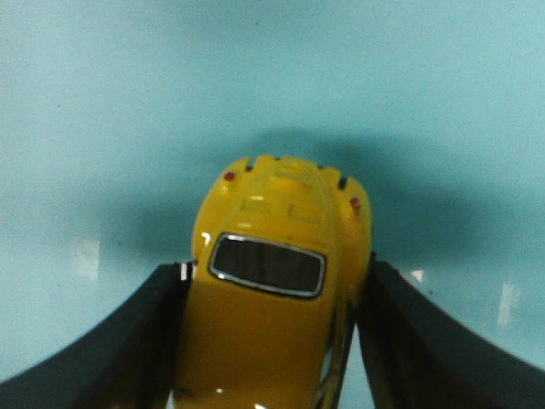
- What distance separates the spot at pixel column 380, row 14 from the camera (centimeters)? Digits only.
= 15
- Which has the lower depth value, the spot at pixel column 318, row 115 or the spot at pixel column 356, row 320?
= spot at pixel column 356, row 320
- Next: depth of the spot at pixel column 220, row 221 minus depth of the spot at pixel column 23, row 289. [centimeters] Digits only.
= -6
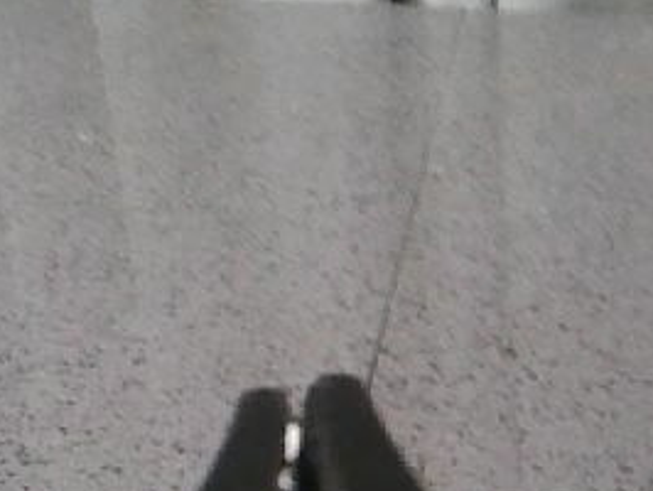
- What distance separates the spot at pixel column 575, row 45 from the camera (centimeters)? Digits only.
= 64
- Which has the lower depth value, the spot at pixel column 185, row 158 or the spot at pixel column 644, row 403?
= spot at pixel column 644, row 403
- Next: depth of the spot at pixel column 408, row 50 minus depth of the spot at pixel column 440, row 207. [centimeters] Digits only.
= 15
